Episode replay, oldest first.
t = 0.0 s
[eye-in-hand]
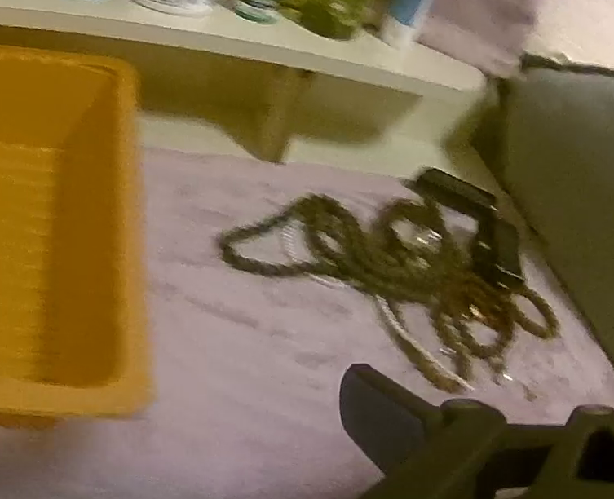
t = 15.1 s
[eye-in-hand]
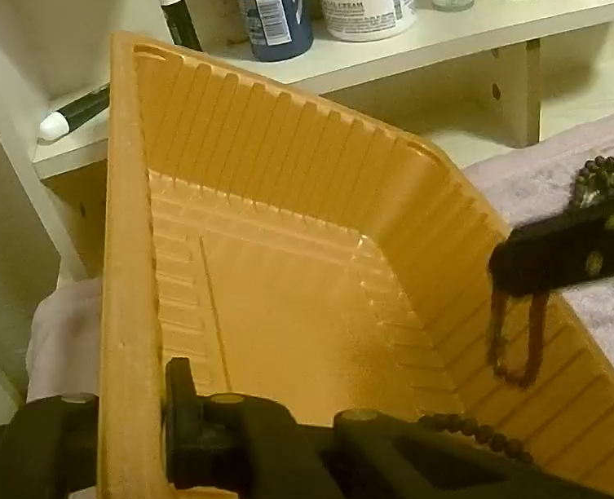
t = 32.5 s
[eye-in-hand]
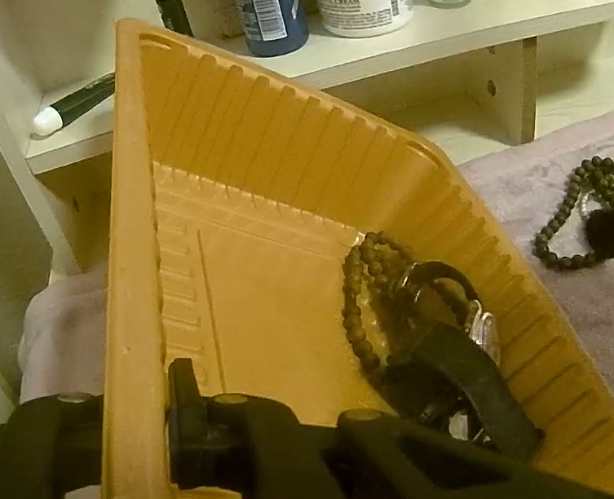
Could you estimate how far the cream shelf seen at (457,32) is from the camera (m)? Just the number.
0.352
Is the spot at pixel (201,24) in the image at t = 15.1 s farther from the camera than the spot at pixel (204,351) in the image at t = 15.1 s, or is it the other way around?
spot at pixel (201,24) in the image at t = 15.1 s
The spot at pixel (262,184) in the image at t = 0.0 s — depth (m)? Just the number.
0.432
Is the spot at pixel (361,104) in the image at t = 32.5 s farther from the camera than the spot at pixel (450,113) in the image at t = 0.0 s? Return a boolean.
false
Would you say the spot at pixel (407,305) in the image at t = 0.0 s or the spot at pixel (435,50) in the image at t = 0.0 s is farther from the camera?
spot at pixel (435,50) in the image at t = 0.0 s
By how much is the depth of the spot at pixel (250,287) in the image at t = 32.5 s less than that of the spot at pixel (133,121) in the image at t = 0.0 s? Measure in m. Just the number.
0.064
